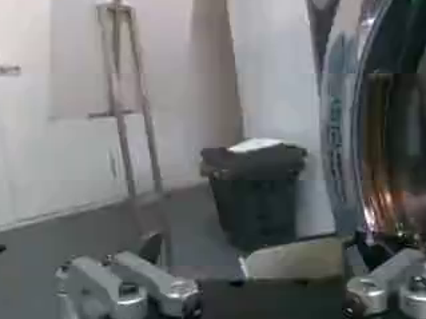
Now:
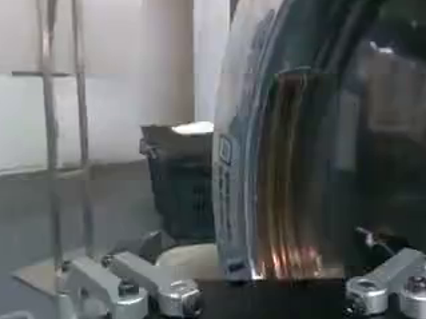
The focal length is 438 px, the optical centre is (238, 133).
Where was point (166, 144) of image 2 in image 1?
[227, 163]
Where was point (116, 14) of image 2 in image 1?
[170, 51]
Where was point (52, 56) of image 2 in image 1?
[121, 96]
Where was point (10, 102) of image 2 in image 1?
[70, 145]
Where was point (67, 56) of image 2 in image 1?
[133, 95]
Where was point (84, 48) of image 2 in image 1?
[146, 85]
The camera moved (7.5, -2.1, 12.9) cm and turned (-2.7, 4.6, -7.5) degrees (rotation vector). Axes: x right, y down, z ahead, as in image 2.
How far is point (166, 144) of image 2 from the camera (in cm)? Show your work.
Match in image 1: (227, 163)
Lens distortion: small
Corrected for the turn = (227, 163) rotated by (2.7, -4.6, 7.5) degrees = (189, 138)
Disparity in x = 189 - 166 = 23 px
Pixels from centre = 189 - 238 = -49 px
Depth = (focal length * move right - pixels from centre * move ahead) / disparity = (438 * 7.5 - (-49) * 12.9) / 23 = (3285 - (-632.1)) / 23 = 3917.1 / 23 = 170.3 cm
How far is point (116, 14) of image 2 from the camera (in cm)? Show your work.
Match in image 1: (170, 51)
Lens distortion: small
Corrected for the turn = (170, 51) rotated by (2.7, -4.6, 7.5) degrees = (146, 17)
Disparity in x = 146 - 116 = 30 px
Pixels from centre = 146 - 238 = -92 px
Depth = (focal length * move right - pixels from centre * move ahead) / disparity = (438 * 7.5 - (-92) * 12.9) / 30 = (3285 - (-1186.8)) / 30 = 4471.8 / 30 = 149.1 cm
